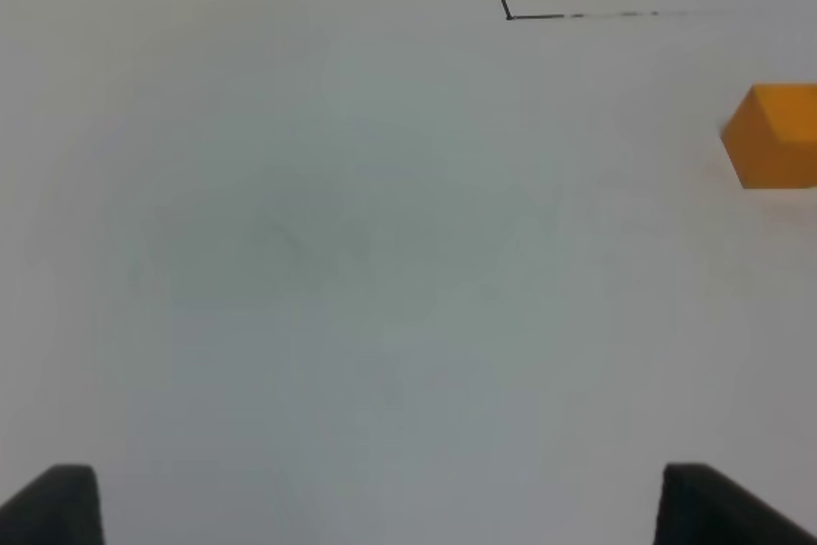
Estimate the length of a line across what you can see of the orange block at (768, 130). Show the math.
Actual size ~ 5.2 cm
Edge pixels: (768, 84), (768, 188)
Apparent size = 188 - 84 = 104 px
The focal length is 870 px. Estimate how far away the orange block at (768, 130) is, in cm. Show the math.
Distance from the camera = focal length * actual size / apparent size = 870 * 5.2 / 104 = 43.5 cm
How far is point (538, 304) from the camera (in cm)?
39.2
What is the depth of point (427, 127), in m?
0.454
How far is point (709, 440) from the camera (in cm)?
35.8
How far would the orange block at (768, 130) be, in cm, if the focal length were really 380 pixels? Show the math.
Distance from the camera = focal length * actual size / apparent size = 380 * 5.2 / 104 = 19.0 cm
